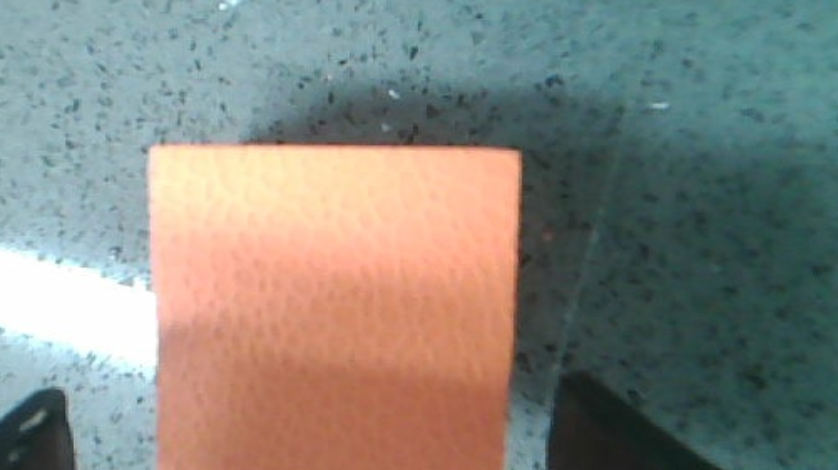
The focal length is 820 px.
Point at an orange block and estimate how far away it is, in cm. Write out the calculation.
Pixel: (335, 281)
Opposite edges: (159, 324), (512, 329)
Size in pixels = sqrt((512 - 159)^2 + (329 - 324)^2) = 353 px
Real size ≈ 5.8 cm
Distance = focal length * real size / size in pixels = 820 * 5.8 / 353 = 13.5 cm
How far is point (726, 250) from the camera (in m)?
0.186
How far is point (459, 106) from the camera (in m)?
0.191
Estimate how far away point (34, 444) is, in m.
0.099
